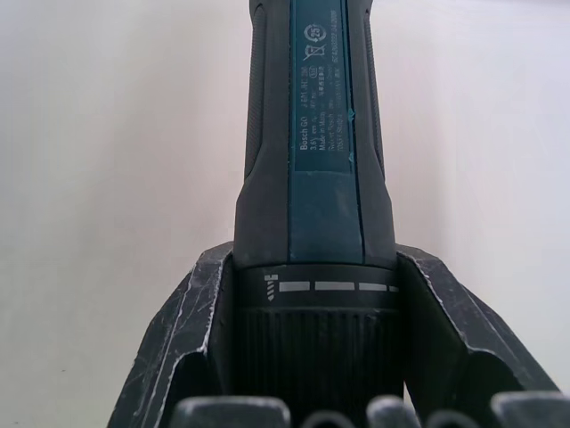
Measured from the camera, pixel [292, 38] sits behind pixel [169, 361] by 3.0 cm.
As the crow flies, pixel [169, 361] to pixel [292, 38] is 7.6 cm.
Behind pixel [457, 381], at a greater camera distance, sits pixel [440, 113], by 15.8 cm.
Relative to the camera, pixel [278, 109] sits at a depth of 8.1 cm.
